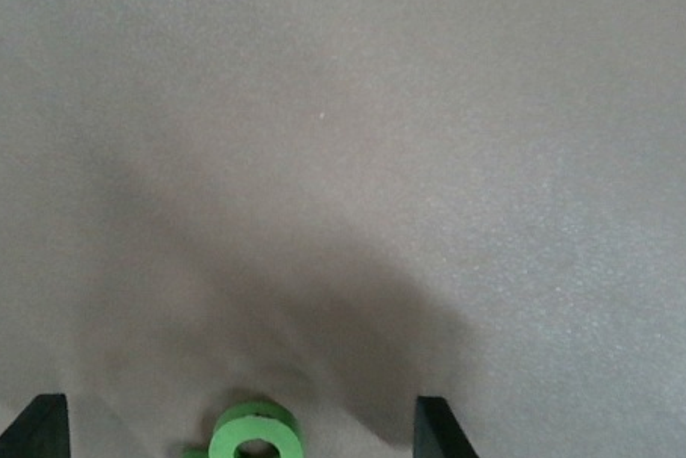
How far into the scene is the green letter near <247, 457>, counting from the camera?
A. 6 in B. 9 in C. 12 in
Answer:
A
